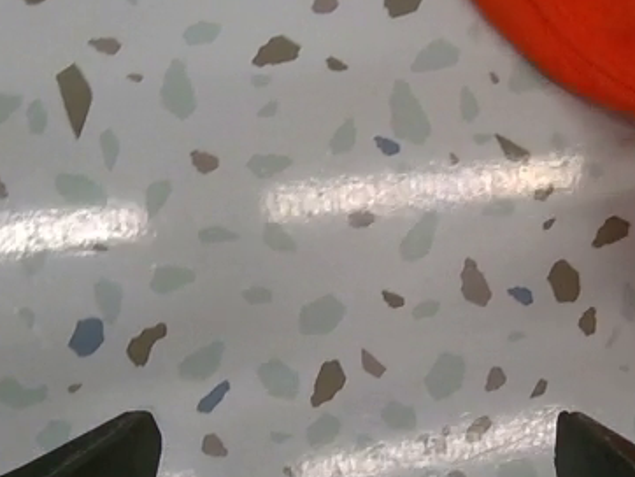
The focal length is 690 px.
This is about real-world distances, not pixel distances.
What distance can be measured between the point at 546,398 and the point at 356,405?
0.083 metres

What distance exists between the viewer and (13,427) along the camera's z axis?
269 millimetres

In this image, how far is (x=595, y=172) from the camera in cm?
29.0

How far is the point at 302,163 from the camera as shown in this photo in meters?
0.282

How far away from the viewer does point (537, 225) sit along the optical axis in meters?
0.287

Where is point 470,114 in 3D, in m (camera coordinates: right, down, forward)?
(0.064, -0.051, 0.288)

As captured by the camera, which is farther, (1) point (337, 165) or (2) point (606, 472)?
(1) point (337, 165)

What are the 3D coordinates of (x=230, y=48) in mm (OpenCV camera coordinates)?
(-33, -74, 282)

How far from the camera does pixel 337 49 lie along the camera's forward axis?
285 mm

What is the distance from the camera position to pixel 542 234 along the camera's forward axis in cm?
28.7

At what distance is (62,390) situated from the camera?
0.271m

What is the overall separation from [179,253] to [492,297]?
12.9 cm

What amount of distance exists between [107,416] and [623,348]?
8.63 inches

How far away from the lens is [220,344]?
27.6 centimetres

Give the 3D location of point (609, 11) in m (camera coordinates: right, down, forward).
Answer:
(0.117, -0.091, 0.273)

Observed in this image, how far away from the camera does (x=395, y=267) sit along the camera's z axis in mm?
282

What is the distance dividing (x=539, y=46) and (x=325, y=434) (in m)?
0.182

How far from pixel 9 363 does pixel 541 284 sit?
21.6cm

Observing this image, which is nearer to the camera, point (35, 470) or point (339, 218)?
point (35, 470)

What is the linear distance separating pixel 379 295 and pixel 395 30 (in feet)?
0.355

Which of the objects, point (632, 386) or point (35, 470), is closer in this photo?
point (35, 470)
